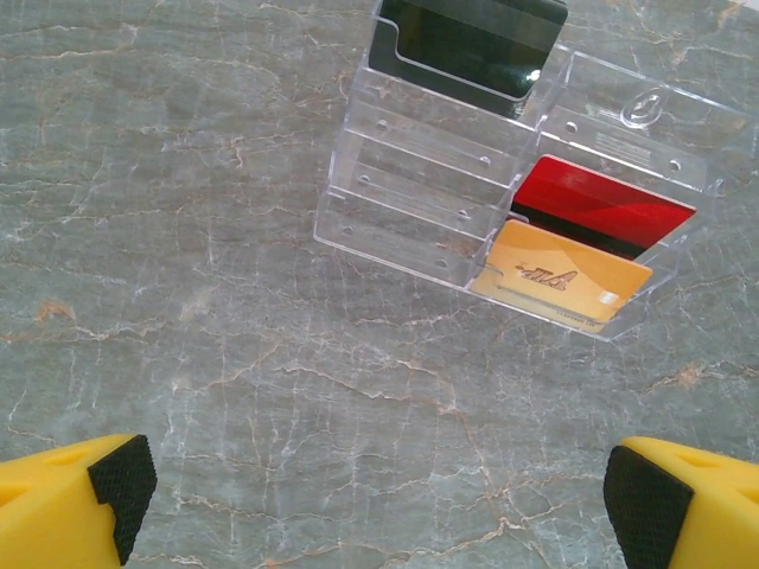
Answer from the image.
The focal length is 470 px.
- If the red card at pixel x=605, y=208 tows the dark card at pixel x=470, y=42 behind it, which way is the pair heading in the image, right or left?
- right
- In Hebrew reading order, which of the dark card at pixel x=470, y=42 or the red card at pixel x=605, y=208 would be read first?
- the red card
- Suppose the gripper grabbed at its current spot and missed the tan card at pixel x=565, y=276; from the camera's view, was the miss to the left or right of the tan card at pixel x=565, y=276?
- left
